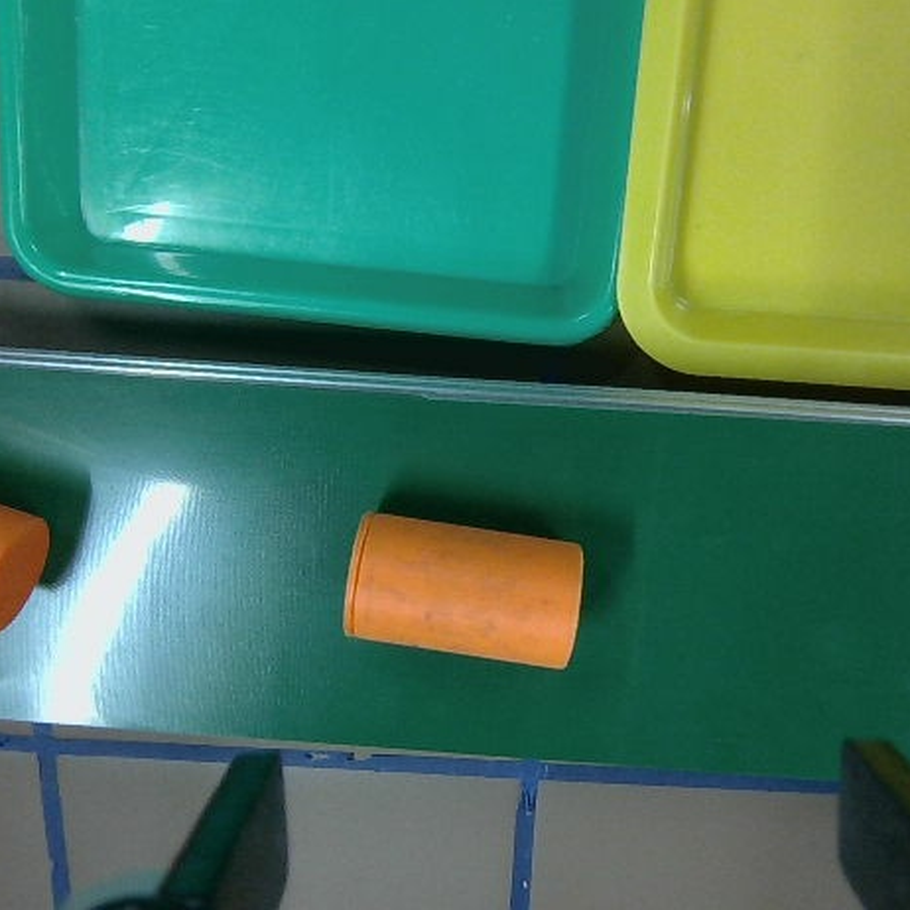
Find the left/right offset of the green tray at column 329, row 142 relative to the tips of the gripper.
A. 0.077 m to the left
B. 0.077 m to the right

A

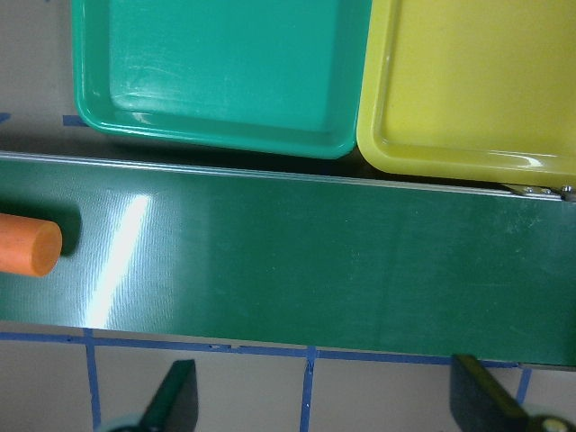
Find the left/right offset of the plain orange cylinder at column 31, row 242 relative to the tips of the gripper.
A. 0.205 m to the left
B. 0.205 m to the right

A

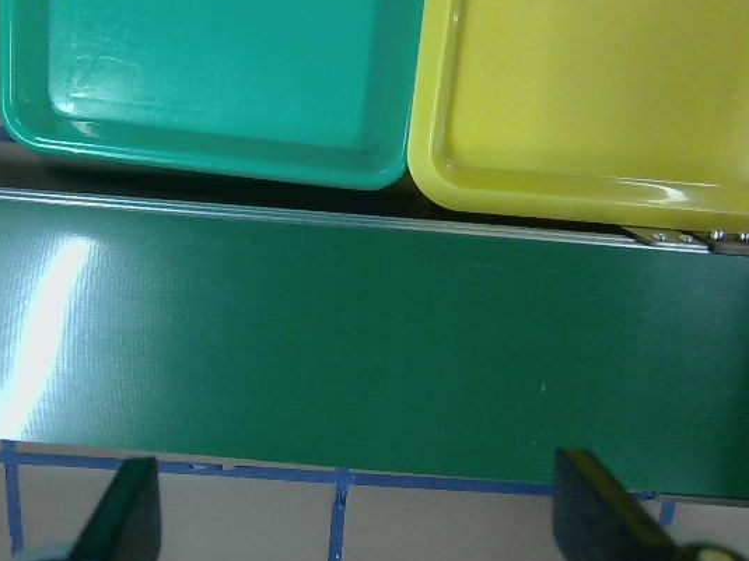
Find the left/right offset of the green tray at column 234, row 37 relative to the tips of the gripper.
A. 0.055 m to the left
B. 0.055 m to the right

A

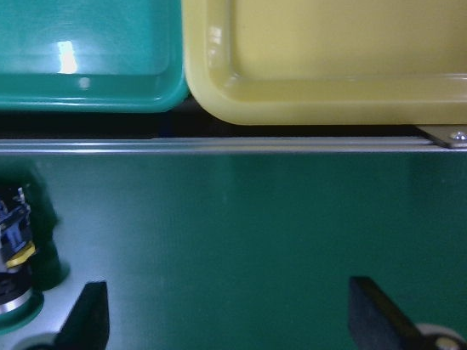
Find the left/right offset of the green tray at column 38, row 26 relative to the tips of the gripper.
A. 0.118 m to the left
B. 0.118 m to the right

A

